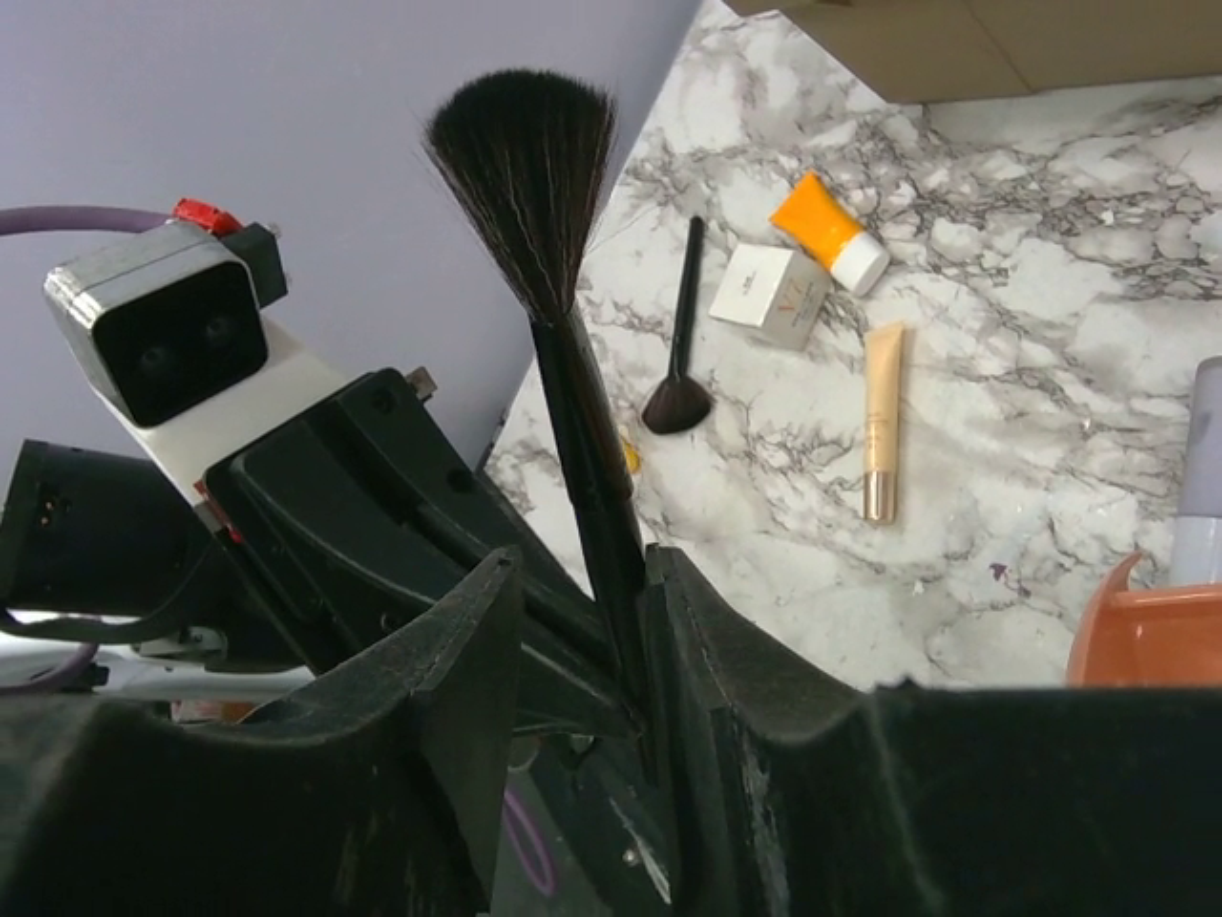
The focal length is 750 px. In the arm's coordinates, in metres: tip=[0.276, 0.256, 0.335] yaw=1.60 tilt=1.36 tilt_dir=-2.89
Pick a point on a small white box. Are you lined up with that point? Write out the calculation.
Small white box: at (774, 287)
Where the gripper would land if lowered vertically: (1106, 676)
Gap right in the picture ≈ -0.122 m
Gap up in the picture ≈ 0.260 m
Picture right, in the arm's axes = (cos(yaw), sin(yaw)) = (cos(1.60), sin(1.60)) = (-0.029, 1.000)
Picture up, in the arm's axes = (-sin(yaw), cos(yaw)) = (-1.000, -0.029)
Move = gap right × picture right + gap up × picture up = -0.122 × (-0.029, 1.000) + 0.260 × (-1.000, -0.029) = (-0.256, -0.130) m
Goal = tip + move = (0.276, 0.256) + (-0.256, -0.130) = (0.020, 0.126) m
Length of the move = √((-0.256)² + (-0.130)²) = 0.287 m
Lined up (within 0.02 m)? 0.287 ≥ 0.02, so no
